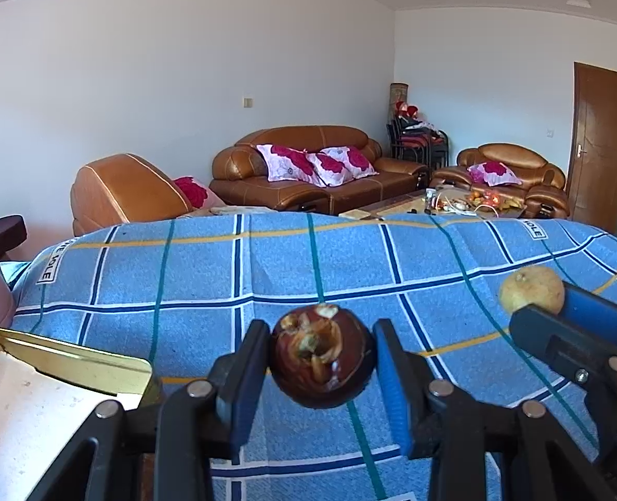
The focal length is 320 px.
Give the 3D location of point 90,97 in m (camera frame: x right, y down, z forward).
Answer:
(-1.563, -1.072, 1.671)

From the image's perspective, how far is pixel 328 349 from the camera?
0.338 ft

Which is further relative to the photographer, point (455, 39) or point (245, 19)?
point (455, 39)

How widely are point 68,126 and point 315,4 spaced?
2.770 meters

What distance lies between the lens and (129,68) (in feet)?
5.903

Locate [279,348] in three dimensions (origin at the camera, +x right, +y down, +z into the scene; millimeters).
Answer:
(-10, 34, 107)

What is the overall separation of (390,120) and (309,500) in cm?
451.9

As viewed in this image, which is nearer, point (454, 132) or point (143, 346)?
point (143, 346)

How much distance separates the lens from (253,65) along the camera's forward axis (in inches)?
100.34

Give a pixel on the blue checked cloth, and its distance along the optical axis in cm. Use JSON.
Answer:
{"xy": [236, 267], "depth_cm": 30.7}

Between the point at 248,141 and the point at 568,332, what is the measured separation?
9.122ft

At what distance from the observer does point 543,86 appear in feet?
8.911

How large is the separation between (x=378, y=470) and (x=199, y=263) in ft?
0.806

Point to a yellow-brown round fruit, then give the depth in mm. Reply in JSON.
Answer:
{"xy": [531, 289], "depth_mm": 101}

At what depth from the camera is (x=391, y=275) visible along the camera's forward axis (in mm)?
307

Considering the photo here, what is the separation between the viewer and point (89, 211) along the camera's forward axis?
1.261 meters

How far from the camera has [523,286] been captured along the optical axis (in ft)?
0.344

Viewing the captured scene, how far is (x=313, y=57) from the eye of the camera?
2984 mm

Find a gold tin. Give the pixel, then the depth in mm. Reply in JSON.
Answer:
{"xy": [69, 353], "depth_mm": 165}

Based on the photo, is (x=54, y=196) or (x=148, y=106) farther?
(x=148, y=106)

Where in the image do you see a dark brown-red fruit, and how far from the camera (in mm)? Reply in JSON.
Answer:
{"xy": [323, 361], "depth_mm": 101}
